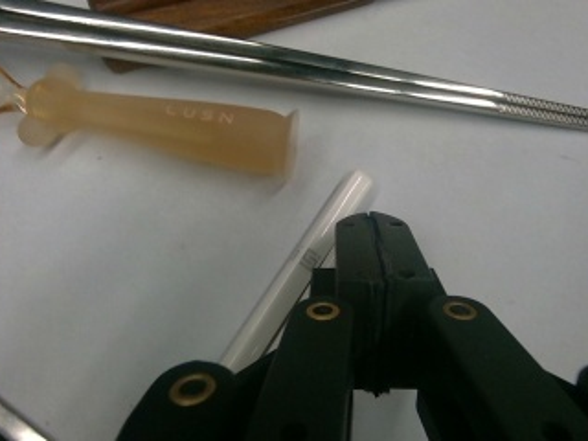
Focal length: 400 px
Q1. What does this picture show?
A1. A dark gripper reaches over a pale surface holding a white stick, a translucent amber utensil-like item, shiny metal rods and a piece of brown wood.

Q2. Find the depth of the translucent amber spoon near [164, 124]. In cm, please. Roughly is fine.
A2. 12 centimetres

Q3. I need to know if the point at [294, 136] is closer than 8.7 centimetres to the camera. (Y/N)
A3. N

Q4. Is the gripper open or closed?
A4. The gripper is closed.

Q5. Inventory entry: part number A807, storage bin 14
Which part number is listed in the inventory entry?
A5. Part number A807

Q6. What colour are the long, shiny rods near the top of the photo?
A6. The rods are silver.

